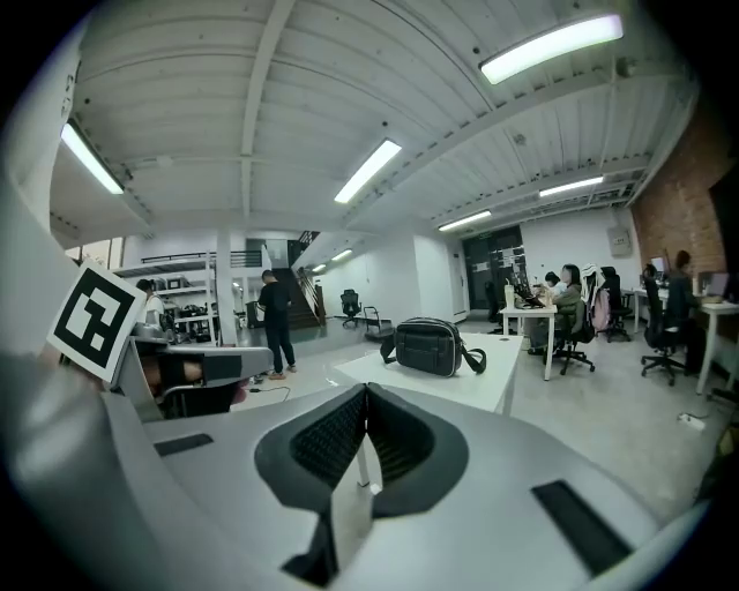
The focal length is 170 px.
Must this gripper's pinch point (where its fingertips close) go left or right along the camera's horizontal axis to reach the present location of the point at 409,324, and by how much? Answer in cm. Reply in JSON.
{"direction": "right", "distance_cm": 15.9}

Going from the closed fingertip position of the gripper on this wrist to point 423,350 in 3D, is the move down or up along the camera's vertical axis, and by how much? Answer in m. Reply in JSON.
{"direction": "down", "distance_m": 0.123}

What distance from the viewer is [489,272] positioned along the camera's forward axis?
4231 mm

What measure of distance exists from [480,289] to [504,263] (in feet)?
3.161

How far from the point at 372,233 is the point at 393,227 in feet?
1.869

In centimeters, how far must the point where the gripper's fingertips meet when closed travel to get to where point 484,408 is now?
42.7

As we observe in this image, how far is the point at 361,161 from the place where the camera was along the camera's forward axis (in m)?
1.983

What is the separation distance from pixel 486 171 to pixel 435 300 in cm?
290.4

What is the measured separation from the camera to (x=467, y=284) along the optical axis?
485.2 centimetres

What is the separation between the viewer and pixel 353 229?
4.102 m

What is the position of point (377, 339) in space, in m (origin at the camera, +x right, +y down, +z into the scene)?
(0.192, 0.939, 3.971)

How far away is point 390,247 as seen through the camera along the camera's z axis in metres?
4.406

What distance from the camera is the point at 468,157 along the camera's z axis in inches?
73.36

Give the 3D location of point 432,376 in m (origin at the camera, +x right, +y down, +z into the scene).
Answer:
(0.220, 0.267, 0.552)

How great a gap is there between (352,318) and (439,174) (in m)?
4.336

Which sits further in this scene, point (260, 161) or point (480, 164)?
point (480, 164)

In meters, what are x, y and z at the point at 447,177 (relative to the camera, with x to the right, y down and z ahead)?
(1.305, -2.034, 2.390)

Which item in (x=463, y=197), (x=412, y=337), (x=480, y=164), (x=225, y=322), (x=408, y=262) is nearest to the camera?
(x=412, y=337)

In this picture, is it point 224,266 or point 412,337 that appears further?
point 224,266

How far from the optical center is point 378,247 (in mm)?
4785

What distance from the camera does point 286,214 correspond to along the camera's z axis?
314.4 cm

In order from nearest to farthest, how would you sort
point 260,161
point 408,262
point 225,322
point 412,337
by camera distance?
point 412,337
point 260,161
point 225,322
point 408,262

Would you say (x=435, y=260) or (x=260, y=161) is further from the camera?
(x=435, y=260)

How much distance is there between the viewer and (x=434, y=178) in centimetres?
244.3

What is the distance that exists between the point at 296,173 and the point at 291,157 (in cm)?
33.9

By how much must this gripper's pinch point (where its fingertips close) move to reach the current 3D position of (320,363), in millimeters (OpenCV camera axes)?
(-831, 1051, 2759)

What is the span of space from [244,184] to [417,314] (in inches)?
156.03
